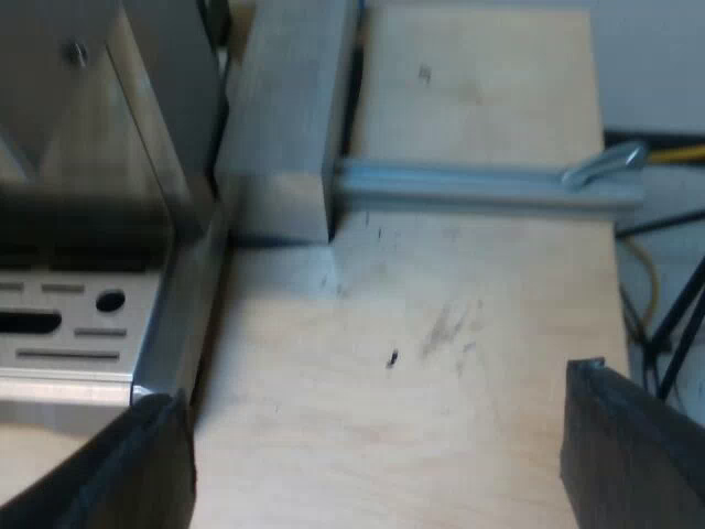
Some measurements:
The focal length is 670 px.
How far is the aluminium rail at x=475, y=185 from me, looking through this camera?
About 52.1 centimetres
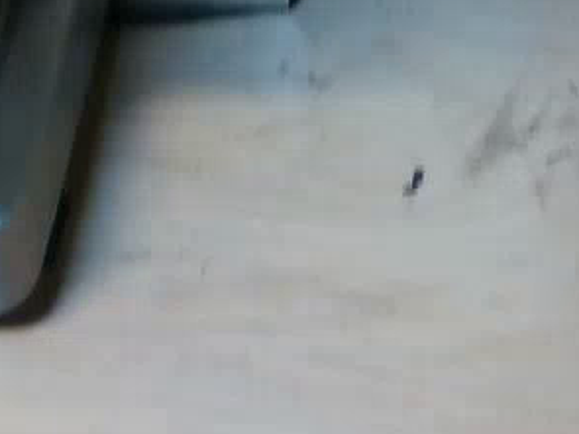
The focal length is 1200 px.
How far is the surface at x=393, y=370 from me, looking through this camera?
About 40.6 centimetres
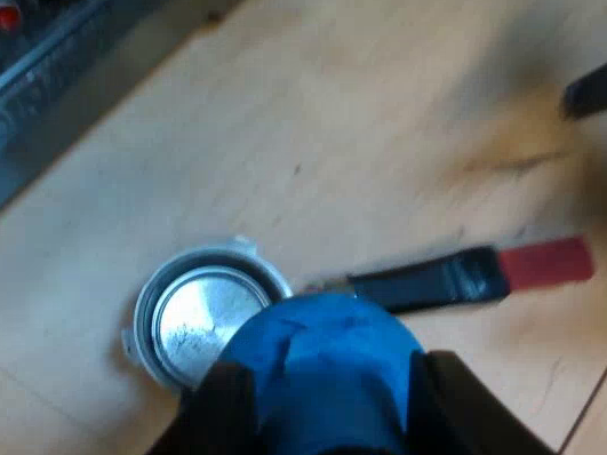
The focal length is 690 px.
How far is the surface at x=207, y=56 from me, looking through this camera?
About 33.6 centimetres
